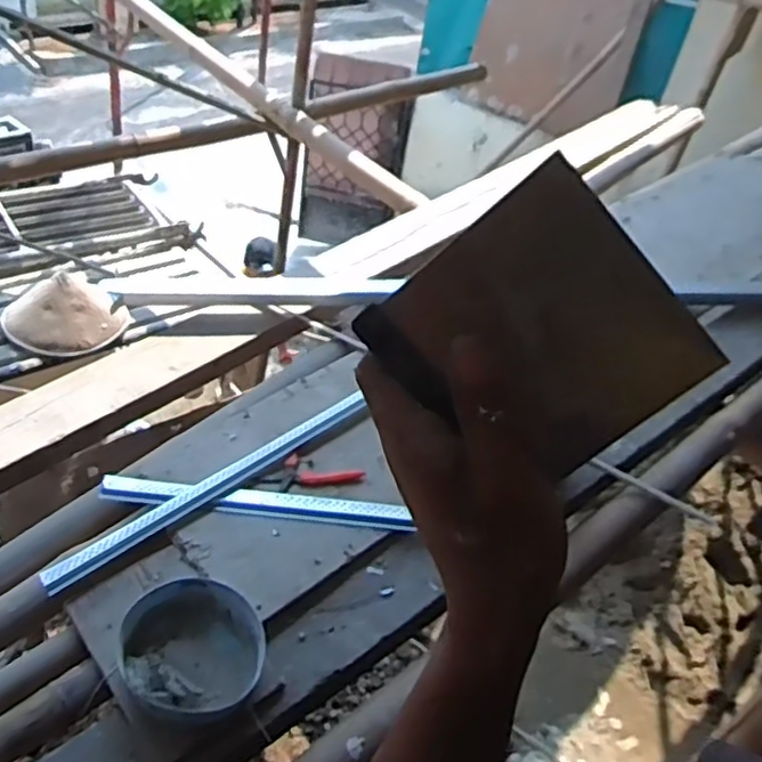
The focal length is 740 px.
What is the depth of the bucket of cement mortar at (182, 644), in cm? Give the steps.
Edges: (191, 577), (191, 728)
Physical size ≈ 18.1 cm
Size in pixels = 728 − 577 = 151 px
Depth = focal length × physical size ÷ size in pixels = 740 × 18.1 ÷ 151 = 88.7 cm
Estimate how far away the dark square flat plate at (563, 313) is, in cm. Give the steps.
Edges: (423, 407), (628, 236)
Physical size ≈ 11.1 cm
Size in pixels = √((628 − 423)² + (407 − 236)²) = 267 px
Depth = focal length × physical size ÷ size in pixels = 740 × 11.1 ÷ 267 = 30.8 cm
